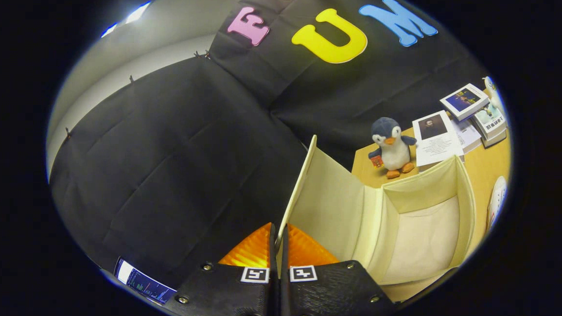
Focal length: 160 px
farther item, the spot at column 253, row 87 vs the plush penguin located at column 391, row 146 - the spot at column 253, row 87
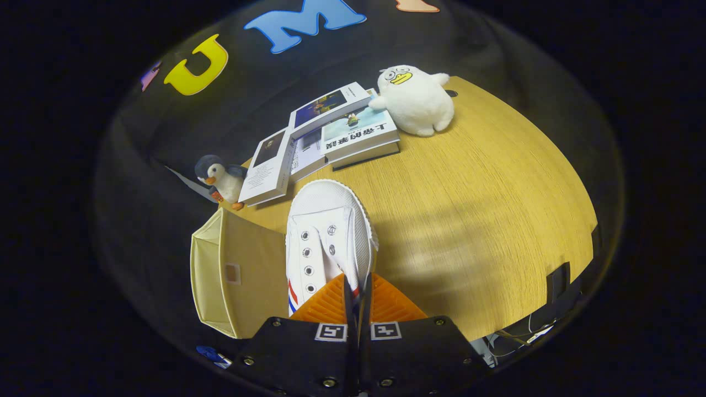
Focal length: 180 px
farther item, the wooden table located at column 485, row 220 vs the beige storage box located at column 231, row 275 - the wooden table
